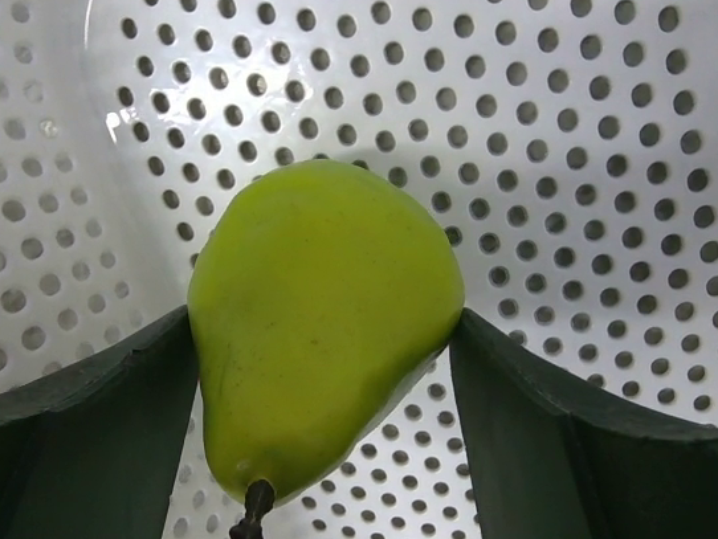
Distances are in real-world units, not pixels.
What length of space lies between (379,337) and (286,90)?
0.286 ft

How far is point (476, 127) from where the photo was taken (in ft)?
0.52

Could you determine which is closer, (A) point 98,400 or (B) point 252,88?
(A) point 98,400

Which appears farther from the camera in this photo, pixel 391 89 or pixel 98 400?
pixel 391 89

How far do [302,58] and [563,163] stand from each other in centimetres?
8.6

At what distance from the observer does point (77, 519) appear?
0.264 feet

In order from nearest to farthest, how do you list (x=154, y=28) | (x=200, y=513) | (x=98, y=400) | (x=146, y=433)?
(x=98, y=400)
(x=146, y=433)
(x=154, y=28)
(x=200, y=513)

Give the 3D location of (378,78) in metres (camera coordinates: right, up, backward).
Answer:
(0.006, 0.058, -0.156)

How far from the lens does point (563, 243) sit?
6.64 inches

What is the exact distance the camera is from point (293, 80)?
0.16 m

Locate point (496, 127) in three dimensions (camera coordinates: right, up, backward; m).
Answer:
(0.042, 0.043, -0.158)

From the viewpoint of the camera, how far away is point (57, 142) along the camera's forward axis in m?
0.16

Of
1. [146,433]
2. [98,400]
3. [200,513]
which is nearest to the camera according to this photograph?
[98,400]

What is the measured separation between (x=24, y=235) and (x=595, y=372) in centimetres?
18.7

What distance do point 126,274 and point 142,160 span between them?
4.0 centimetres

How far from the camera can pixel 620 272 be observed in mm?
170

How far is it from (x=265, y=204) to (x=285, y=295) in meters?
0.02

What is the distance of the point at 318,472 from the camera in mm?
110

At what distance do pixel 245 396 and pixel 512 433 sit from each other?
2.10 inches

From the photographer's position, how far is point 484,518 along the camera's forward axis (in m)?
0.12

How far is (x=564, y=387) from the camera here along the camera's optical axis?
0.09m

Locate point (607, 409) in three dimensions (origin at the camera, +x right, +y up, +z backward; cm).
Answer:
(3.7, -2.1, -7.9)

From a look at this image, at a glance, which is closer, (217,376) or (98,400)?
(98,400)
